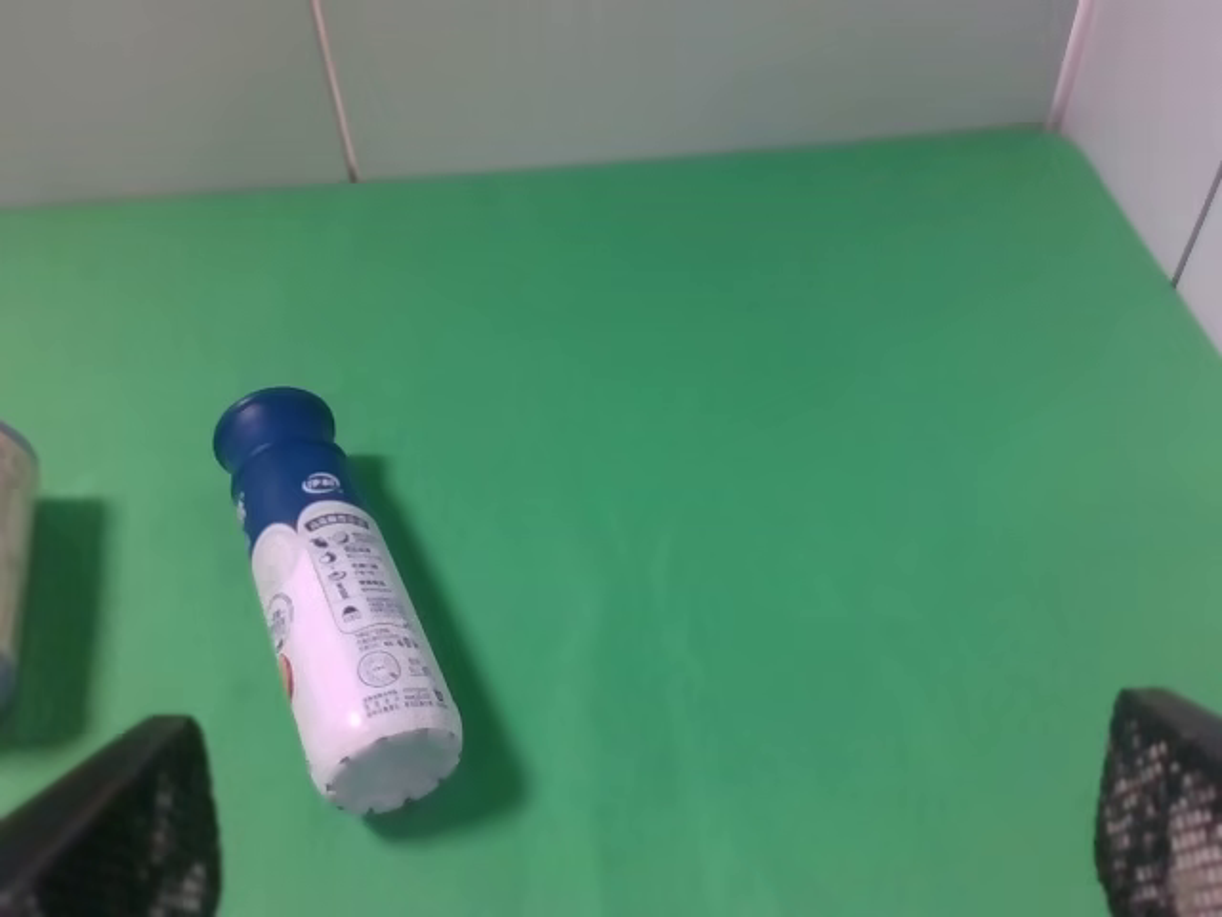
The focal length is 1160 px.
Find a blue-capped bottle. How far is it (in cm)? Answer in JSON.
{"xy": [338, 606], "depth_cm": 39.5}
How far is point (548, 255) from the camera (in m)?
0.611
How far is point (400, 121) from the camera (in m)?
0.633
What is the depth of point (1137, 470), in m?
0.505
